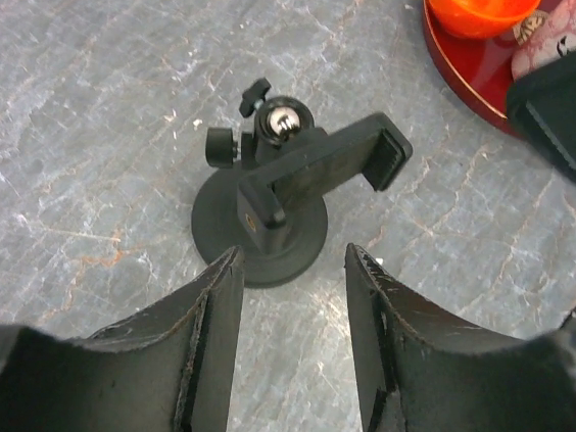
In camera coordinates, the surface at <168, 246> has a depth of 12.9 inches.
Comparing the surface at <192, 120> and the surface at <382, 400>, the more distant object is the surface at <192, 120>.
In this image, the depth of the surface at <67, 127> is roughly 13.7 inches.
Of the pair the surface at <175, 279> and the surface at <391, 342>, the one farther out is the surface at <175, 279>.
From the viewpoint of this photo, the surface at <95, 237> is 12.7 inches away.
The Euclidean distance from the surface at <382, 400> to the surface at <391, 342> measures 0.7 inches.
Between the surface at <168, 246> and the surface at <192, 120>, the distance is 4.6 inches.
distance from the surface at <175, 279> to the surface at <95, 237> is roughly 2.9 inches
